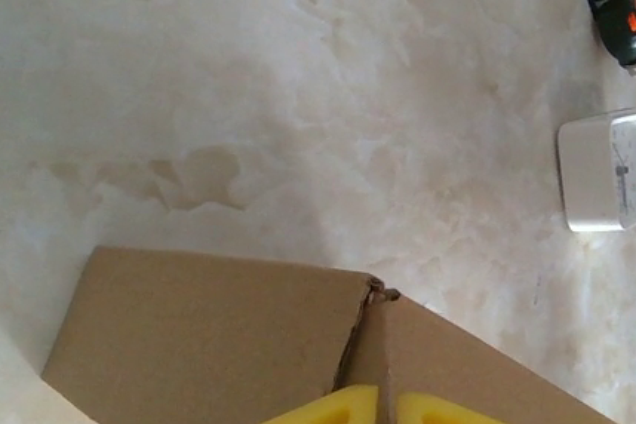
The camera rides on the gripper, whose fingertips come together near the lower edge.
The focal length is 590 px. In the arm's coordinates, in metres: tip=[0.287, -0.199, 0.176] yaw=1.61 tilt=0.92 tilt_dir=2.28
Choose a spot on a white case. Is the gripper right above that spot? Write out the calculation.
White case: pixel (607, 169)
Where the gripper would land: (237, 374)
Error right in the image: about 0.346 m
Error up in the image: about 0.082 m
Image right, in the arm's axes = (cos(yaw), sin(yaw)) = (cos(1.61), sin(1.61)) = (-0.039, 0.999)
Image up, in the arm's axes = (-sin(yaw), cos(yaw)) = (-0.999, -0.039)
Move = error right * image right + error up * image up = 0.346 * (-0.039, 0.999) + 0.082 * (-0.999, -0.039) = (-0.095, 0.342) m
Target = tip + move = (0.287, -0.199) + (-0.095, 0.342) = (0.192, 0.143) m
Length of the move = sqrt((-0.095)^2 + 0.342^2) = 0.355 m
Lined up (within 0.02 m)? 0.355 >= 0.02, so no
